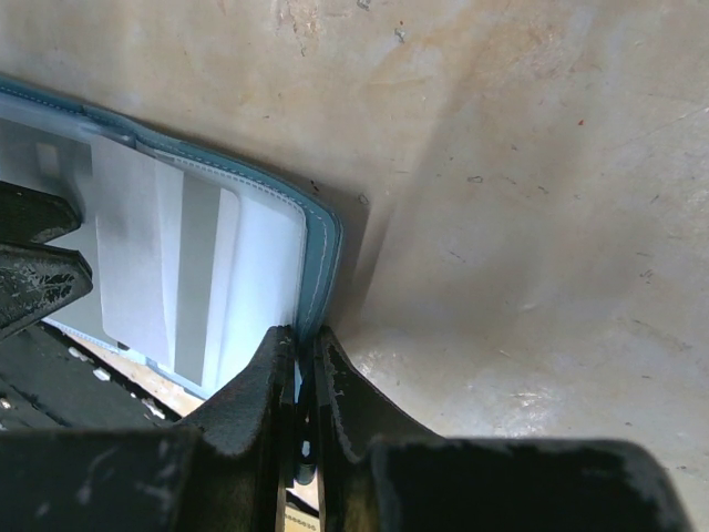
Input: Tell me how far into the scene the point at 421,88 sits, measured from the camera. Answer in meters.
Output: 0.108 m
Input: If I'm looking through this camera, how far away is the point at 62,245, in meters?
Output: 0.172 m
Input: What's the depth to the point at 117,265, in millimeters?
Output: 165 mm
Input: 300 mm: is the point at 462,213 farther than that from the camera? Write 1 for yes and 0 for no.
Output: 0
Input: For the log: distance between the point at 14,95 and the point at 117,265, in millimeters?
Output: 68 mm
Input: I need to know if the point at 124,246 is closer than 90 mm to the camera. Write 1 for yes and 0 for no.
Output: 0
